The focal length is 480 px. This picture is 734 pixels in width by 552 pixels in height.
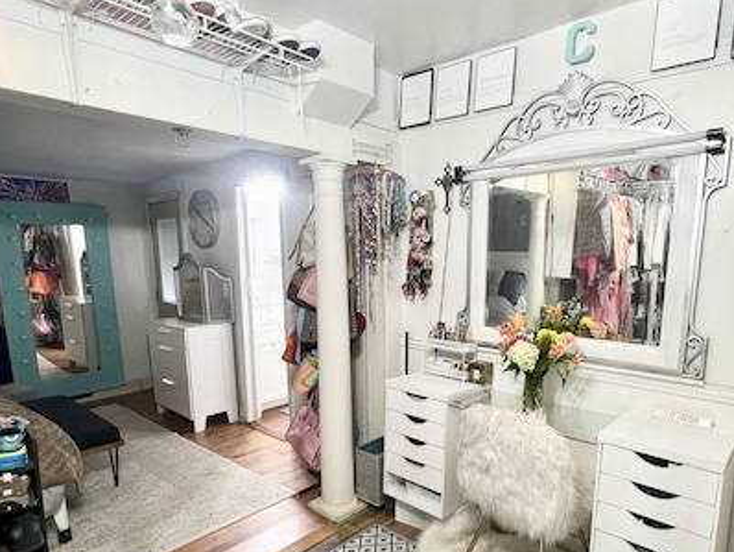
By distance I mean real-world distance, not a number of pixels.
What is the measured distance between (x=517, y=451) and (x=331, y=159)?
1.59 metres

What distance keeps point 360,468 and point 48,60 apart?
85.3 inches

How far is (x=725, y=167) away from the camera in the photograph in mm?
1714

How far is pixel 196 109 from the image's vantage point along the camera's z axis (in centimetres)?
192

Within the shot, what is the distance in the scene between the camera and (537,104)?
7.22ft

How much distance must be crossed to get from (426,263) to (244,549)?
1.71 metres

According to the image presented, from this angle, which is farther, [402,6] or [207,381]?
[207,381]

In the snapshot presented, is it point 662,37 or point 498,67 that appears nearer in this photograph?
point 662,37

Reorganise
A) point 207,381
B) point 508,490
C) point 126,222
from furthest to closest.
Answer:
point 126,222 → point 207,381 → point 508,490

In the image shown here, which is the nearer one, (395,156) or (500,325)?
(500,325)

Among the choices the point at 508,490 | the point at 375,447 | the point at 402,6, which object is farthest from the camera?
the point at 375,447

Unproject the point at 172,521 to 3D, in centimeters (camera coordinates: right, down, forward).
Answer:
(-102, 131, 248)

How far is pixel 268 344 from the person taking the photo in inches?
167

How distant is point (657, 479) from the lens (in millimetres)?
1514

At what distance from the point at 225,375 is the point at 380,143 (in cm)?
238

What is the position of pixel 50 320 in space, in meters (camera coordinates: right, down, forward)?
(-2.70, 0.41, 4.33)

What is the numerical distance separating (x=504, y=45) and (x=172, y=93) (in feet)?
4.75

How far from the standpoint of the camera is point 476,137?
244 centimetres

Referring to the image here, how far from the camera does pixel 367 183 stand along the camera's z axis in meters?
2.65

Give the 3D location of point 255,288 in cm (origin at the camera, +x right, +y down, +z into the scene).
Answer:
(-92, 14, 414)

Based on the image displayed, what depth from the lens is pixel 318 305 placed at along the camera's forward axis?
8.39 feet

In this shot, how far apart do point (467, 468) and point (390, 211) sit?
143 cm

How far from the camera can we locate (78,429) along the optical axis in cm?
276
